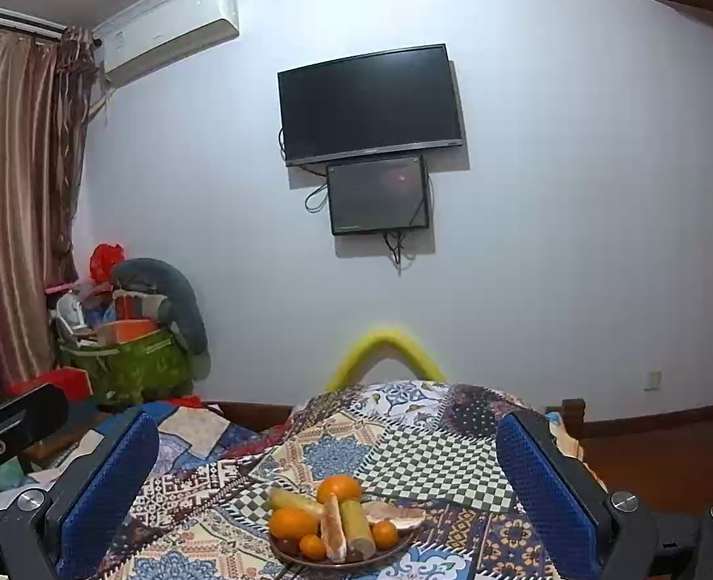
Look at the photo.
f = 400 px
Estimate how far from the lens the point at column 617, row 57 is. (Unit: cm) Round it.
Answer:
127 centimeters
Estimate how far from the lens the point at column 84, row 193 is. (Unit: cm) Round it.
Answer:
199 centimeters
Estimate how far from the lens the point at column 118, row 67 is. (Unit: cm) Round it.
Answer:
171 centimeters
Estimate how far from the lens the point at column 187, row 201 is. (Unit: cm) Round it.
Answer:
184 centimeters
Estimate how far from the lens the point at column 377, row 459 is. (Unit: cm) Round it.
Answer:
68 centimeters
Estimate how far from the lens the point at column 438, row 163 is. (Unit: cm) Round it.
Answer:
155 centimeters
